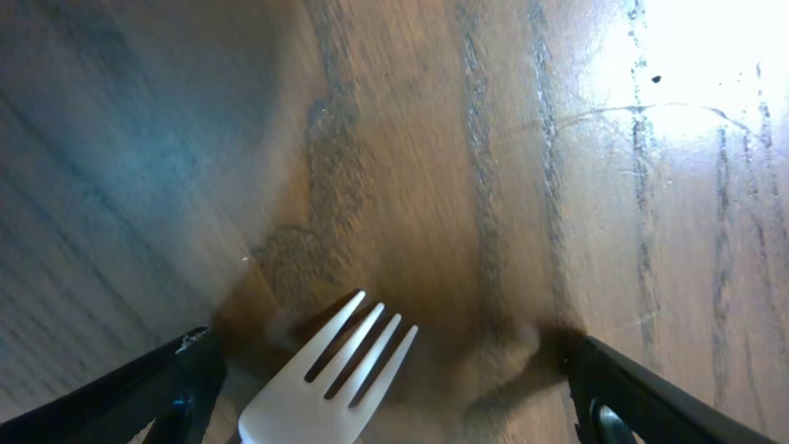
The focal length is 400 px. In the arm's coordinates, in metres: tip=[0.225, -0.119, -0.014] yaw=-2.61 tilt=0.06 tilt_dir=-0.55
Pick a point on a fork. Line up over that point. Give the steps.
Fork: pixel (289, 417)
Spot straight below the gripper: (390, 363)
Error right in the picture: about -0.023 m
Error up in the picture: about -0.010 m
Picture right, in the arm's axes = (cos(yaw), sin(yaw)) = (cos(-2.61), sin(-2.61)) = (-0.862, -0.507)
Picture up, in the arm's axes = (-sin(yaw), cos(yaw)) = (0.507, -0.862)
Move = error right * picture right + error up * picture up = -0.023 * (-0.862, -0.507) + (-0.010) * (0.507, -0.862) = (0.015, 0.020) m
Target = tip + move = (0.225, -0.119) + (0.015, 0.020) = (0.240, -0.099) m
Length of the move = sqrt(0.015^2 + 0.020^2) = 0.025 m
Lined up to begin with (within 0.02 m)? 0.025 >= 0.02, so no
